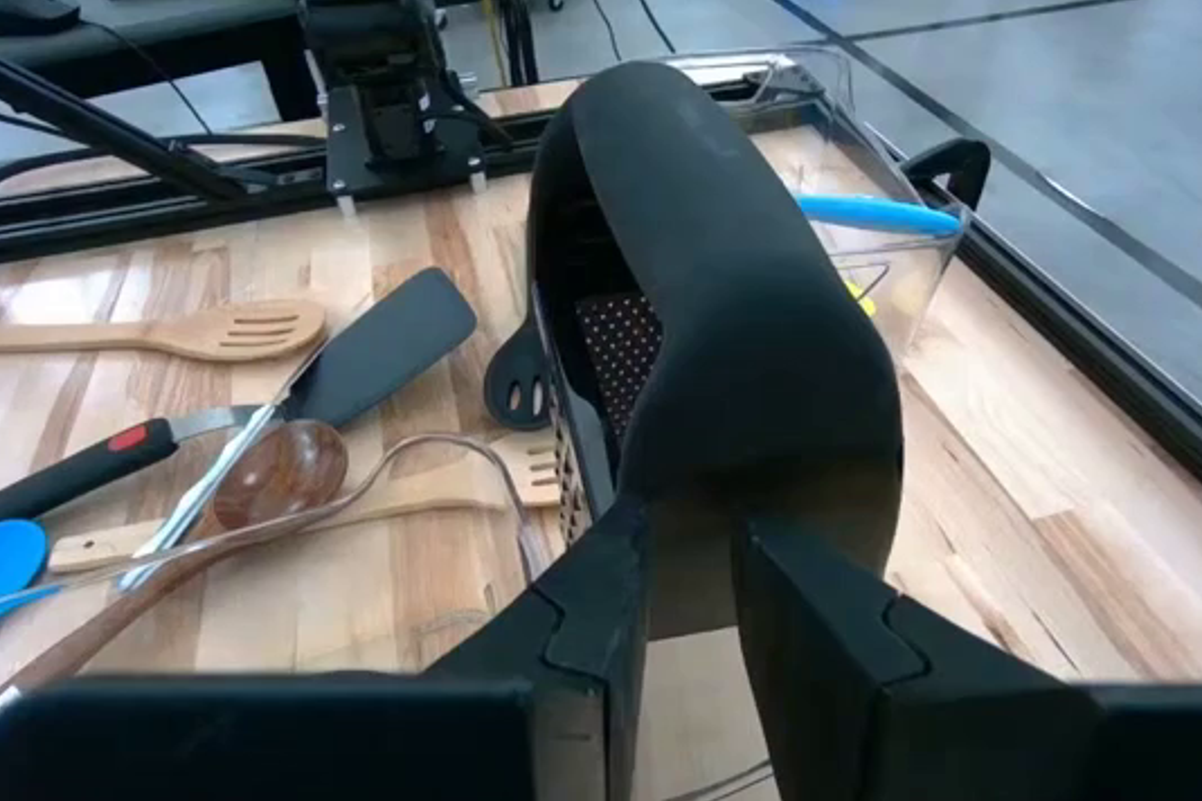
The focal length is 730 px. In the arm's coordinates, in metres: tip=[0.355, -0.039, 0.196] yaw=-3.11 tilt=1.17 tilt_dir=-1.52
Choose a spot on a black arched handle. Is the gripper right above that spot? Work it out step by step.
Black arched handle: at (712, 289)
Spot straight below the gripper: (689, 618)
Offset right in the image: about 0.004 m
Offset up in the image: about 0.021 m
Image right, in the arm's axes = (cos(yaw), sin(yaw)) = (cos(-3.11), sin(-3.11)) = (-1.000, -0.032)
Image up, in the arm's axes = (-sin(yaw), cos(yaw)) = (0.032, -1.000)
Move = offset right * image right + offset up * image up = 0.004 * (-1.000, -0.032) + 0.021 * (0.032, -1.000) = (-0.003, -0.021) m
Target = tip + move = (0.355, -0.039) + (-0.003, -0.021) = (0.352, -0.060) m
Distance to move = sqrt((-0.003)^2 + (-0.021)^2) = 0.021 m
Lined up (within 0.02 m)? 0.021 >= 0.02, so no
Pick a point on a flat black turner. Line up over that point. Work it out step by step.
Flat black turner: at (386, 345)
Spot straight below the gripper: (689, 618)
Offset right in the image: about -0.155 m
Offset up in the image: about 0.264 m
Image right, in the arm's axes = (cos(yaw), sin(yaw)) = (cos(-3.11), sin(-3.11)) = (-1.000, -0.032)
Image up, in the arm's axes = (-sin(yaw), cos(yaw)) = (0.032, -1.000)
Move = offset right * image right + offset up * image up = -0.155 * (-1.000, -0.032) + 0.264 * (0.032, -1.000) = (0.163, -0.259) m
Target = tip + move = (0.355, -0.039) + (0.163, -0.259) = (0.518, -0.298) m
Distance to move = sqrt(0.163^2 + (-0.259)^2) = 0.306 m
Lined up to begin with (within 0.02 m)? 0.306 >= 0.02, so no
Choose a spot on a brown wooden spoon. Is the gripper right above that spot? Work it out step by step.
Brown wooden spoon: at (284, 473)
Spot straight below the gripper: (689, 618)
Offset right in the image: about -0.185 m
Offset up in the image: about 0.172 m
Image right, in the arm's axes = (cos(yaw), sin(yaw)) = (cos(-3.11), sin(-3.11)) = (-1.000, -0.032)
Image up, in the arm's axes = (-sin(yaw), cos(yaw)) = (0.032, -1.000)
Move = offset right * image right + offset up * image up = -0.185 * (-1.000, -0.032) + 0.172 * (0.032, -1.000) = (0.191, -0.166) m
Target = tip + move = (0.355, -0.039) + (0.191, -0.166) = (0.546, -0.205) m
Distance to move = sqrt(0.191^2 + (-0.166)^2) = 0.253 m
Lined up (within 0.02 m)? 0.253 >= 0.02, so no
